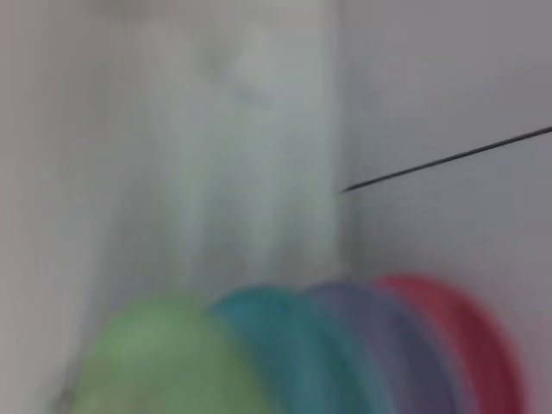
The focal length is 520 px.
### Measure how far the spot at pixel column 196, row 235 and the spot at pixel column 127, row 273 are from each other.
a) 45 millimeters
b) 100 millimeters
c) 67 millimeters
c) 67 millimeters

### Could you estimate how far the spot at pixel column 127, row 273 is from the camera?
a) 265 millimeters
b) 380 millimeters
b) 380 millimeters

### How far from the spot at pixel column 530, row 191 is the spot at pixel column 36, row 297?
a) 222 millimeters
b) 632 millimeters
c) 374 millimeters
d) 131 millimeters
c) 374 millimeters

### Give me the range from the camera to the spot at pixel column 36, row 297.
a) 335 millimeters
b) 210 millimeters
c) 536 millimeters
a) 335 millimeters

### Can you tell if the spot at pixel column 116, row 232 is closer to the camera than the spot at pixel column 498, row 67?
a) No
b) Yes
b) Yes

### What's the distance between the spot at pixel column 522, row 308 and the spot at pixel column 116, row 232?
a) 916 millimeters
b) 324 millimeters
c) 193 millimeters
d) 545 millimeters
b) 324 millimeters

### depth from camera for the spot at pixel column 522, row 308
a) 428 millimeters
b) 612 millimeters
a) 428 millimeters

